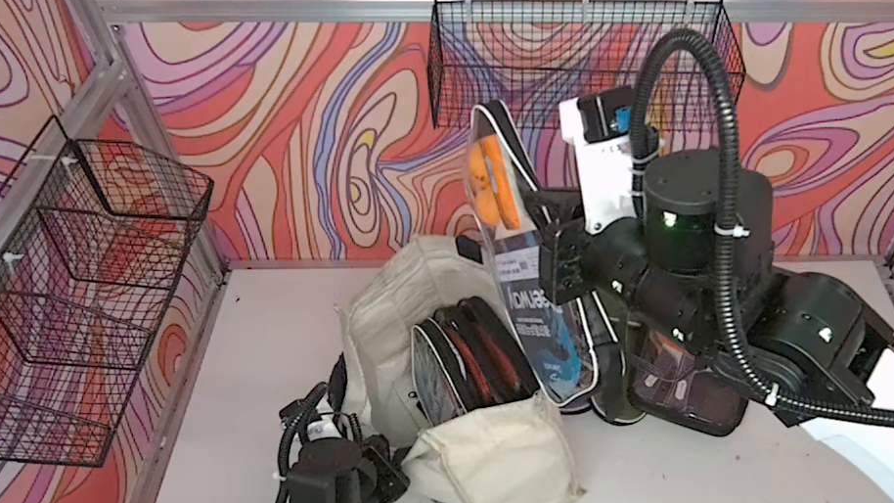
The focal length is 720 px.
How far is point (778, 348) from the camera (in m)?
0.402
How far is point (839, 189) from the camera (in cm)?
116.7
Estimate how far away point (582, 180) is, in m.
0.489
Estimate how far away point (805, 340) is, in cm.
40.5
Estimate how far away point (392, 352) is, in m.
1.021
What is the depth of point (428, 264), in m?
0.934
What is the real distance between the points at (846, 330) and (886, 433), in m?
0.062
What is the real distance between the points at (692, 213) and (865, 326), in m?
0.131
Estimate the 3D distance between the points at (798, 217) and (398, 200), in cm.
66.7
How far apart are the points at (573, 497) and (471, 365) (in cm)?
21.5
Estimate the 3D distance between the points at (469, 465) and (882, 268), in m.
0.858
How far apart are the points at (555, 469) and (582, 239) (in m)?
0.412
